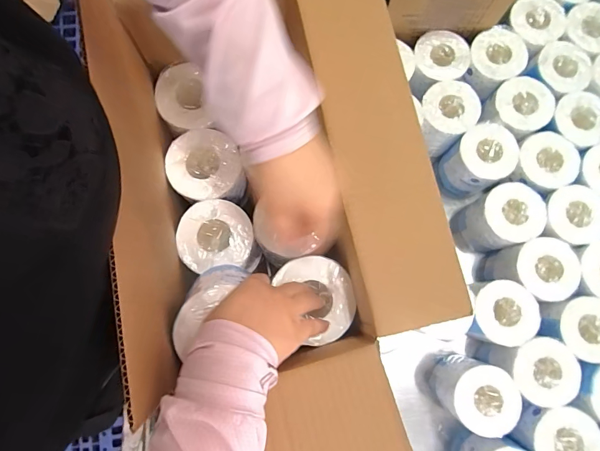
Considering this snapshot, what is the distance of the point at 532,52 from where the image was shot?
664 millimetres

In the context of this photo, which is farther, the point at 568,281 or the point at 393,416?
the point at 568,281

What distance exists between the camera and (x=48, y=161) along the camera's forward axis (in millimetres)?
184

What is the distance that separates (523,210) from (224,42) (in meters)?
0.547

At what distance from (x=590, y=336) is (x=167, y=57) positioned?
739 mm

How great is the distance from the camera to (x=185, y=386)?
25.7 cm

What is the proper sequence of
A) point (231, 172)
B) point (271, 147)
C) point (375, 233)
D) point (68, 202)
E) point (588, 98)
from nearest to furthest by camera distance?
point (68, 202), point (271, 147), point (375, 233), point (231, 172), point (588, 98)

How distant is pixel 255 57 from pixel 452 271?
0.898 ft

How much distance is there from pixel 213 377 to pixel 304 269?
0.169 m

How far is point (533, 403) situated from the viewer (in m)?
0.548

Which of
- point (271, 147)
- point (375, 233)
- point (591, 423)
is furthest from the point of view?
point (591, 423)

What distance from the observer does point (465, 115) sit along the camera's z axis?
0.626 meters

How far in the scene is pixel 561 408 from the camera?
21.07 inches

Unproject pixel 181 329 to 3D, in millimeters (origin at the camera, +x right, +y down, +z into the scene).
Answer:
(-115, 101, 351)

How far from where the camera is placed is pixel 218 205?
0.473 meters

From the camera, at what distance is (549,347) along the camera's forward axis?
21.59 inches

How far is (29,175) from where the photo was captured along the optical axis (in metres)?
0.180

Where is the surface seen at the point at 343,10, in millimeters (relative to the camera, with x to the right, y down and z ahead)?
(51, -251, 422)

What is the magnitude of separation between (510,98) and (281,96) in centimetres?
54.3

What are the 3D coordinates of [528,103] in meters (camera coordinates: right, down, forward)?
(0.396, -0.211, 0.628)

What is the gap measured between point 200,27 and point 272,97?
0.233 ft

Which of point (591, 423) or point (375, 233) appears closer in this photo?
point (375, 233)

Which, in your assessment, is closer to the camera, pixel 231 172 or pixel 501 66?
pixel 231 172
